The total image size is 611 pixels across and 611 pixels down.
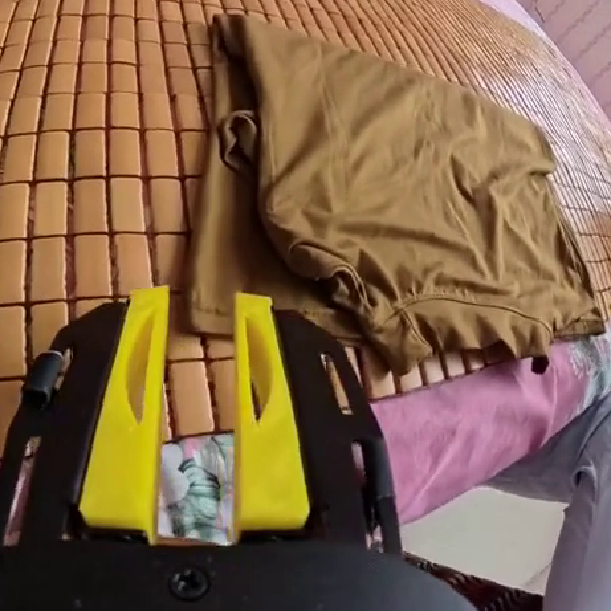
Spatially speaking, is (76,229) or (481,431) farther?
(481,431)

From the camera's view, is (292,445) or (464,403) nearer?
(292,445)

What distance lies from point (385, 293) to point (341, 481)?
8.41 inches

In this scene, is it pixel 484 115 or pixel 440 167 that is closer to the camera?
pixel 440 167

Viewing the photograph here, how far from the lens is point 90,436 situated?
2.57 inches

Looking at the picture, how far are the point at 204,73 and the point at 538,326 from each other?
1.300 feet

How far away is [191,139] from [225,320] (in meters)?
0.14

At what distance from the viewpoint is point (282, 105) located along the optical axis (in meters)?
0.30

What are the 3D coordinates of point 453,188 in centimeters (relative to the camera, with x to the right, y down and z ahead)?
(15.4, -11.3, 36.1)

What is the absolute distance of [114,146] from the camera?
0.716 feet

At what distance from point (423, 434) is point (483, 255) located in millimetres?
181

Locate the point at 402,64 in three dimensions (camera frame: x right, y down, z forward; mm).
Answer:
(149, -318, 447)

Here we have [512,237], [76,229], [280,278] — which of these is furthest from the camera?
[512,237]

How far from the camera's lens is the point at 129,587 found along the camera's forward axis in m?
0.04

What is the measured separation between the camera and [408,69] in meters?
0.41

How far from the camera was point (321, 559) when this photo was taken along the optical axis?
0.172 ft

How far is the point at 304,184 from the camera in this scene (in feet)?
0.88

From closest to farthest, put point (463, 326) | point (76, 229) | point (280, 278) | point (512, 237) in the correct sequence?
point (76, 229)
point (280, 278)
point (463, 326)
point (512, 237)

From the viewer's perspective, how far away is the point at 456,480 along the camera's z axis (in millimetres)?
288

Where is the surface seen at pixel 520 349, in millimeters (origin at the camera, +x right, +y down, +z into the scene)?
(206, 41, 333)

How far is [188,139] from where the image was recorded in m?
0.25

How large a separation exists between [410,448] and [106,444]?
0.24 metres

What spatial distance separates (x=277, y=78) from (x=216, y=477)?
0.32 meters
